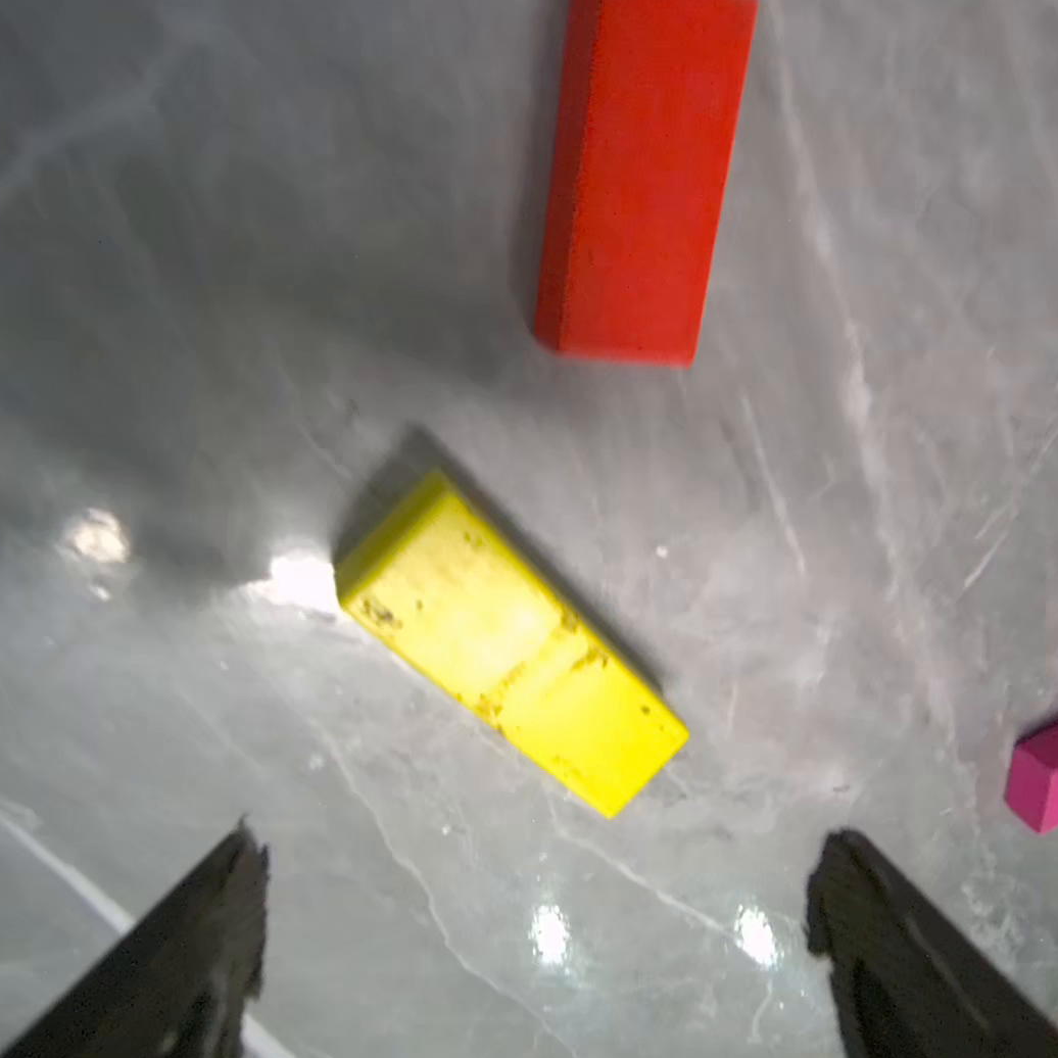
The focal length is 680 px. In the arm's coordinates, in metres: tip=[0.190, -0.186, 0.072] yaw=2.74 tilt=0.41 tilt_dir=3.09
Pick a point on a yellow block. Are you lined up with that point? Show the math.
Yellow block: pixel (435, 585)
Spot straight below the gripper: (465, 669)
Offset right in the image ~ -0.005 m
Offset up in the image ~ 0.019 m
Image right, in the arm's axes = (cos(yaw), sin(yaw)) = (cos(2.74), sin(2.74)) = (-0.920, 0.391)
Image up, in the arm's axes = (-sin(yaw), cos(yaw)) = (-0.391, -0.920)
Move = offset right * image right + offset up * image up = -0.005 * (-0.920, 0.391) + 0.019 * (-0.391, -0.920) = (-0.003, -0.019) m
Target = tip + move = (0.190, -0.186) + (-0.003, -0.019) = (0.187, -0.205) m
Length of the move = sqrt((-0.003)**2 + (-0.019)**2) = 0.019 m
Lined up (within 0.02 m)? 0.019 < 0.02, so yes
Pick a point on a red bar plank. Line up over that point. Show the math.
Red bar plank: pixel (660, 28)
Spot straight below the gripper: (465, 669)
Offset right in the image ~ 0.036 m
Offset up in the image ~ 0.107 m
Image right, in the arm's axes = (cos(yaw), sin(yaw)) = (cos(2.74), sin(2.74)) = (-0.920, 0.391)
Image up, in the arm's axes = (-sin(yaw), cos(yaw)) = (-0.391, -0.920)
Move = offset right * image right + offset up * image up = 0.036 * (-0.920, 0.391) + 0.107 * (-0.391, -0.920) = (-0.075, -0.084) m
Target = tip + move = (0.190, -0.186) + (-0.075, -0.084) = (0.115, -0.270) m
Length of the move = sqrt((-0.075)**2 + (-0.084)**2) = 0.113 m
Lined up already (within 0.02 m)? 0.113 >= 0.02, so no
